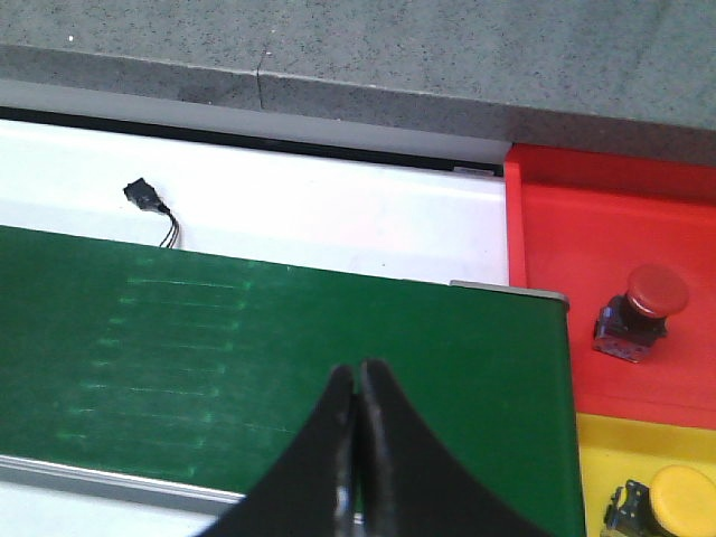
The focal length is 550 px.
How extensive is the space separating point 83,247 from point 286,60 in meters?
0.22

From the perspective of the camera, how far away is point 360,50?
473 mm

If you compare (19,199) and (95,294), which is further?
(19,199)

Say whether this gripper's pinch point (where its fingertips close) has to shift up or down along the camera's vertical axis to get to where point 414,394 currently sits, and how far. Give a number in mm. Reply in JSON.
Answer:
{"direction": "down", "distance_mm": 49}

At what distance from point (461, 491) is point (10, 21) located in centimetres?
58.2

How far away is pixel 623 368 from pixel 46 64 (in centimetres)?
53.5

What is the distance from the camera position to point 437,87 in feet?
1.46

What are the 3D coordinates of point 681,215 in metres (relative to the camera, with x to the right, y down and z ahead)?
(0.284, -0.037, 0.490)

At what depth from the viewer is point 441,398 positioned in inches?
12.59

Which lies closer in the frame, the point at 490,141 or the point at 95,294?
the point at 95,294

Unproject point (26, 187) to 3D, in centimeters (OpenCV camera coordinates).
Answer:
(-29.9, -6.2, 49.3)

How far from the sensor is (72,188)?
494 millimetres

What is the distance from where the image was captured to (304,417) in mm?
313

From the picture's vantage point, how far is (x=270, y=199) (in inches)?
19.43

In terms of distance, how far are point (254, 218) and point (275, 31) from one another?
0.546 feet

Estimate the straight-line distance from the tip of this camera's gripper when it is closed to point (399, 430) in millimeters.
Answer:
33

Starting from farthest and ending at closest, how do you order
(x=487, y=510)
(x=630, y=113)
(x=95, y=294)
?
1. (x=630, y=113)
2. (x=95, y=294)
3. (x=487, y=510)

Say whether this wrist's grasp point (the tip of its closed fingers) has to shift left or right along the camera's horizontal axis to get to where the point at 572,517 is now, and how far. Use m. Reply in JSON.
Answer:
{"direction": "right", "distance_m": 0.107}

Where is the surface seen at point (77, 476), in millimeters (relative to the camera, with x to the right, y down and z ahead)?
(-153, 118, 298)

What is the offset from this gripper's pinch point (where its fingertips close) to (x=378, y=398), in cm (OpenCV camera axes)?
(0.2, -0.7, -2.2)

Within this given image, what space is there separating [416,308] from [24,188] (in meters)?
0.38

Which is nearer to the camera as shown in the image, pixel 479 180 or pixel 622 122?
pixel 622 122

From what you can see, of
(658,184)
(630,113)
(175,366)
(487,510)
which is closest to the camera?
(487,510)

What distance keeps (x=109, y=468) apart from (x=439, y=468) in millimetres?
279

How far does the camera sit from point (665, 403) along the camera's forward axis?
388mm

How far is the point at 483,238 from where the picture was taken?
473 millimetres

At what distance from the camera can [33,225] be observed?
1.539 ft
